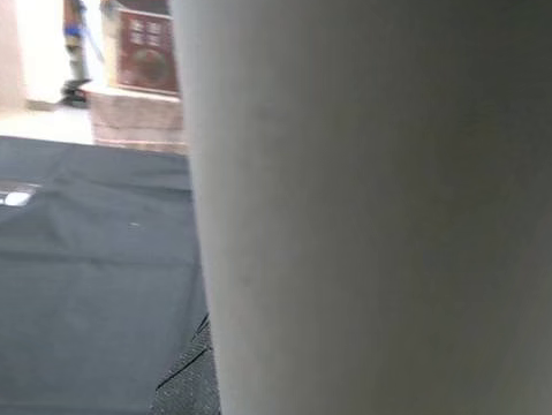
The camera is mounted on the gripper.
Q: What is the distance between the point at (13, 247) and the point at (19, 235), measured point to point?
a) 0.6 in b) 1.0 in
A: b
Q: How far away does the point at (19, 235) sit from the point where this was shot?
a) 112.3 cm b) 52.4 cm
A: b
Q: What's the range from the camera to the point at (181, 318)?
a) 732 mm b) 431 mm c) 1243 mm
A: b
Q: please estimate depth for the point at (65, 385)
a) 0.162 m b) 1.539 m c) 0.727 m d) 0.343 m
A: d
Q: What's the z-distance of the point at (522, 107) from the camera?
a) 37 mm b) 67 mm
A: a
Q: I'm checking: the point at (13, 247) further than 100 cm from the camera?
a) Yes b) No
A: b
